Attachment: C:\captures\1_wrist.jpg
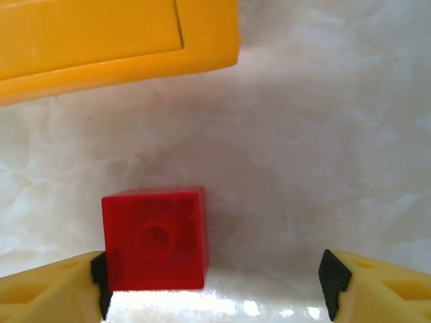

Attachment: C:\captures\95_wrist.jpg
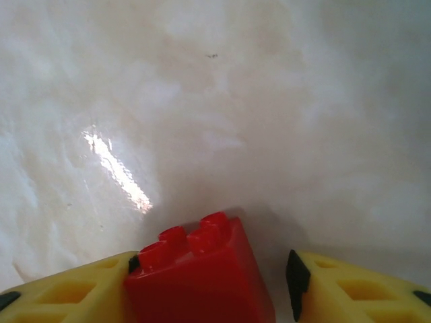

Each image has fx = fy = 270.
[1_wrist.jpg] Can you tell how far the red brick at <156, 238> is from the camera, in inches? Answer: 3.4 in
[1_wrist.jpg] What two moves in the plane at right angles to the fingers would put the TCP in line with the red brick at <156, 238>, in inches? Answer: 0.8 in to the left, 0.5 in up
